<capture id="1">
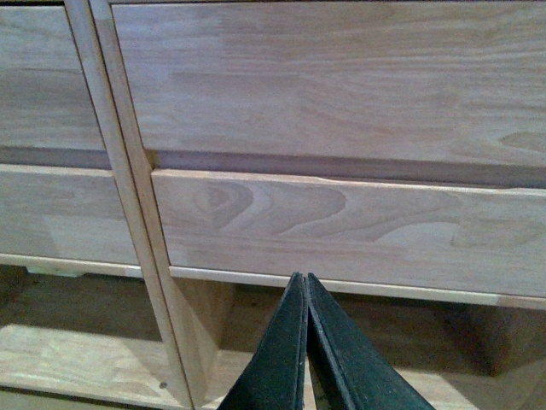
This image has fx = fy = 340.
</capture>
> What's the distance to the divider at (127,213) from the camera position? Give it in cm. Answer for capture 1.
40.9
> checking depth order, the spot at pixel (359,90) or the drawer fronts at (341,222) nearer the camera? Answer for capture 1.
spot at pixel (359,90)
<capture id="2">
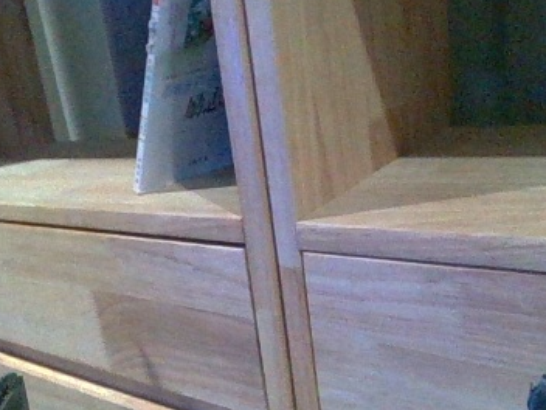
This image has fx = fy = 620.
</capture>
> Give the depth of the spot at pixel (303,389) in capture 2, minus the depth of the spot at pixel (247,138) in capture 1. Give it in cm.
8.1
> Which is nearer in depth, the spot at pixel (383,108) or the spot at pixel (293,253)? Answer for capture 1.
spot at pixel (383,108)
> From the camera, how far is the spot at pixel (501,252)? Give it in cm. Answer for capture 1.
37.7
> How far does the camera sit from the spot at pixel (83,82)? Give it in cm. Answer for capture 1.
32.6
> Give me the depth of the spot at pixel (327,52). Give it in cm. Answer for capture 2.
39.5
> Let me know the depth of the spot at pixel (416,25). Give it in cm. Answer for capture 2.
51.8
